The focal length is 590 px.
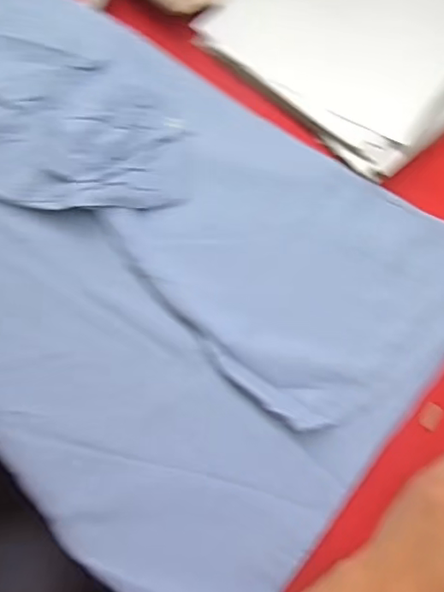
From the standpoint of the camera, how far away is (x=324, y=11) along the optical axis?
52.9cm

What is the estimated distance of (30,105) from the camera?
547 millimetres

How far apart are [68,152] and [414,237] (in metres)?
0.301

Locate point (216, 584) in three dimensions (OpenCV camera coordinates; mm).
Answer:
(0, 182, 421)

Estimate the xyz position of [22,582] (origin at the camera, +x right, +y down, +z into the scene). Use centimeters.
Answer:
(-39.3, 57.0, 140.2)

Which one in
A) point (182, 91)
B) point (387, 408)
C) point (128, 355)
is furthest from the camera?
point (182, 91)

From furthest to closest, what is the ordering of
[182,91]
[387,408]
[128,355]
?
[182,91]
[128,355]
[387,408]

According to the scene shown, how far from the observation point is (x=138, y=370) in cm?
46.7

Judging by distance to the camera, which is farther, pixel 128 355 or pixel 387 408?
pixel 128 355

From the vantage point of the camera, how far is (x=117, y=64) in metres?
0.547

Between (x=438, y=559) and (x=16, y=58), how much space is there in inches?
21.02

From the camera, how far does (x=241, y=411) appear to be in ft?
1.473

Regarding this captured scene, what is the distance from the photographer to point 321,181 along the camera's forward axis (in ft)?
1.568

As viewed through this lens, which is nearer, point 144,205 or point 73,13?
point 144,205

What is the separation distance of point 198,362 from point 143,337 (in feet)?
0.159

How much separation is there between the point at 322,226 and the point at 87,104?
24.1cm

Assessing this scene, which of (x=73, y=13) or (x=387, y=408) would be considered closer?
(x=387, y=408)

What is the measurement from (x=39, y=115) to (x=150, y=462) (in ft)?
1.023

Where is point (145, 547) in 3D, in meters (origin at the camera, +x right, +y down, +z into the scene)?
(-0.047, 0.162, 0.436)

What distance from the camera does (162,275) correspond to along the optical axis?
49.0 cm

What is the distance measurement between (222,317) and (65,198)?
0.170 metres

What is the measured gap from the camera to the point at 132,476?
0.451m

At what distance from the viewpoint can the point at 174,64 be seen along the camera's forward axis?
0.543 m
